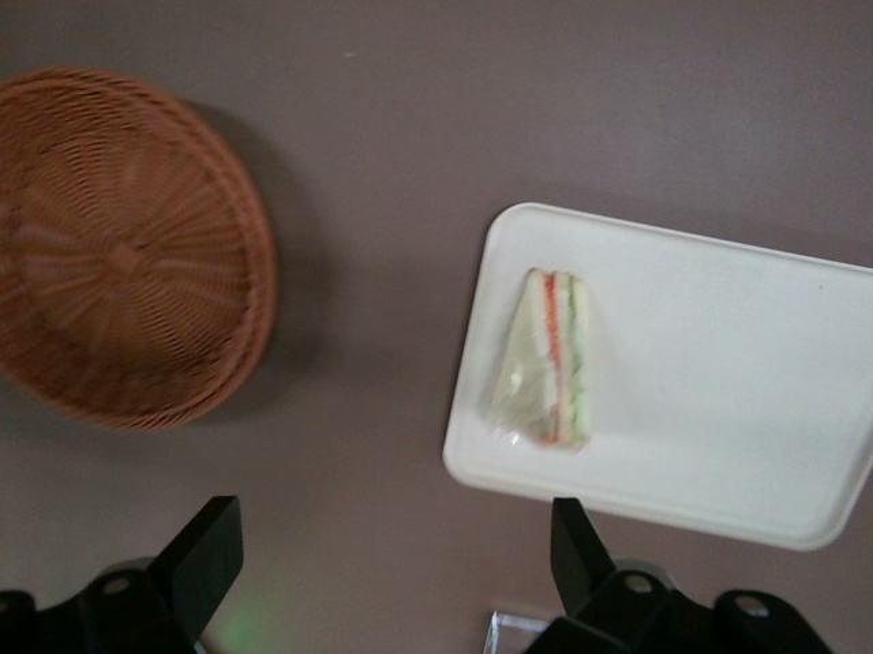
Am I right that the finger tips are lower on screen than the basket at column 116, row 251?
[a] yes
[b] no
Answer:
a
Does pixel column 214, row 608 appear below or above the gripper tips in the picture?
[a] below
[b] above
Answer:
a
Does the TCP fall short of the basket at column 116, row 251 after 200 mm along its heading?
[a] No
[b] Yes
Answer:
b
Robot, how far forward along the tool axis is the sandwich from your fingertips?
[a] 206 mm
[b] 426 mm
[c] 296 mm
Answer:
c
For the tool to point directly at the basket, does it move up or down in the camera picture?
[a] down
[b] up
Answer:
b
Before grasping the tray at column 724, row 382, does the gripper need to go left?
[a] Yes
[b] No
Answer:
b
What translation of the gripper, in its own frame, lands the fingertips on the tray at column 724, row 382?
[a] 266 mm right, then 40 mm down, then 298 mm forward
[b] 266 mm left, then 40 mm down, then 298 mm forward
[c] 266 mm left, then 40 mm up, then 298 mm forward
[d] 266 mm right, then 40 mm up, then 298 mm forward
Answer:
a
